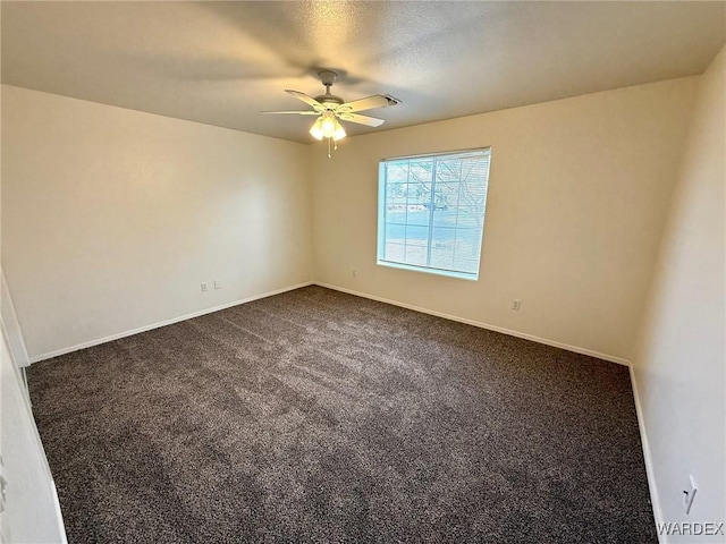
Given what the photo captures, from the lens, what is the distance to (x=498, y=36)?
162cm

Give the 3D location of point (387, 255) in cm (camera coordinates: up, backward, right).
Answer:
(23, -422, 35)

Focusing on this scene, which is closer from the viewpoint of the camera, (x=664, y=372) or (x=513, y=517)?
(x=513, y=517)

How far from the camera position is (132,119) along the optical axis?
2.92 m

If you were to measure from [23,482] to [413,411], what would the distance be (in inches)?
73.2

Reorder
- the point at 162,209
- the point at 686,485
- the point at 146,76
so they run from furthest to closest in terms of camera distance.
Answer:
the point at 162,209 → the point at 146,76 → the point at 686,485

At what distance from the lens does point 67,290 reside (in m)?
2.79

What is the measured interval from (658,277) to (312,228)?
4.15 meters

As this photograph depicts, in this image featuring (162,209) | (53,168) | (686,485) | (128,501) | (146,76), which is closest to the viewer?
(686,485)

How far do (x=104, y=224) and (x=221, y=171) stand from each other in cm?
135

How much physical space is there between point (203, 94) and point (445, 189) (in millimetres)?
2573

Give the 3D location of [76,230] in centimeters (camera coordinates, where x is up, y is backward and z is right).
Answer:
(39, -277, -267)

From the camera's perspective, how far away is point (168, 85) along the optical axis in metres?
2.32

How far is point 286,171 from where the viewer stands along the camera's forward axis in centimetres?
442

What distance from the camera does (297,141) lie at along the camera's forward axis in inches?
174

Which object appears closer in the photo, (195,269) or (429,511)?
(429,511)

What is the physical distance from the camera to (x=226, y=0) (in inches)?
52.6

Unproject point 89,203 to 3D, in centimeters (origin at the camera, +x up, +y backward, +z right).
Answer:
(65, -280, -258)

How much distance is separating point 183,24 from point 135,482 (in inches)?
93.6

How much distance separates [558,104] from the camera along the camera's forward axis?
260 cm

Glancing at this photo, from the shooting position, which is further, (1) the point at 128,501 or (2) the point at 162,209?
(2) the point at 162,209

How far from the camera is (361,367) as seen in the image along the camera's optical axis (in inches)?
103

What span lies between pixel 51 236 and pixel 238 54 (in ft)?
7.85
